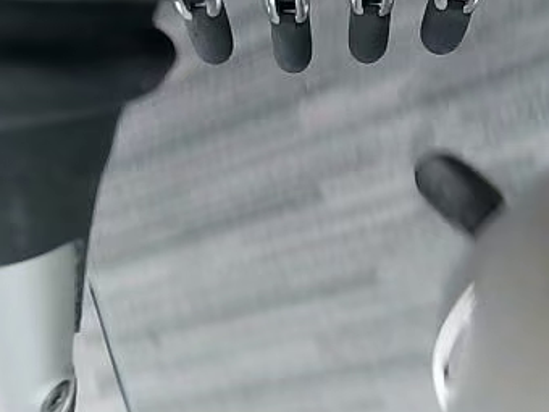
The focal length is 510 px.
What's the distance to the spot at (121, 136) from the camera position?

Approximately 76.2 cm.

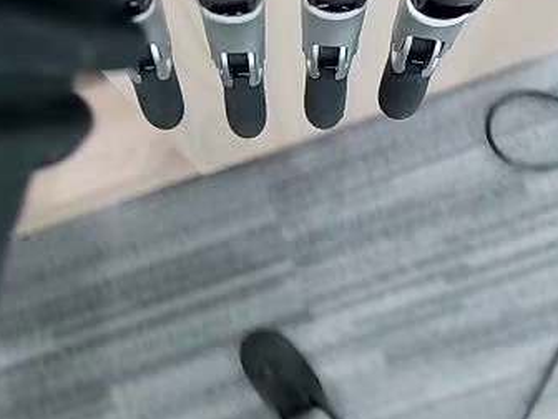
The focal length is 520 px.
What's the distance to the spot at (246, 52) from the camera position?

Approximately 15.0 cm.

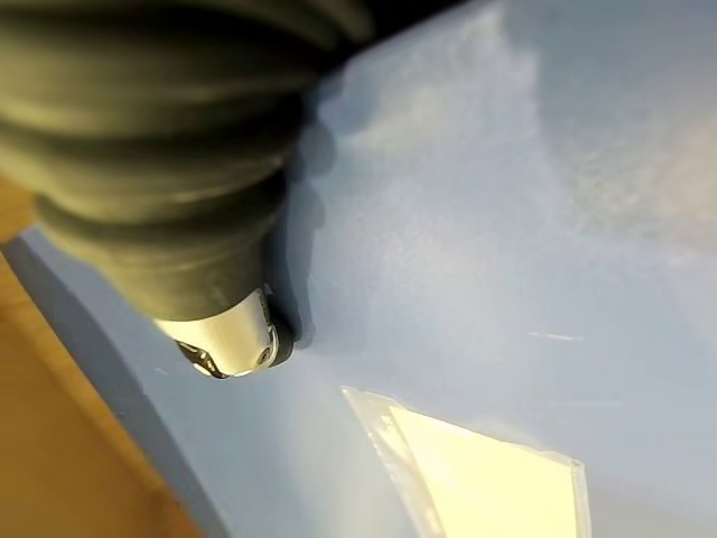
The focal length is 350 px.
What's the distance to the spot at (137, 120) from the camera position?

Approximately 5.6 cm.

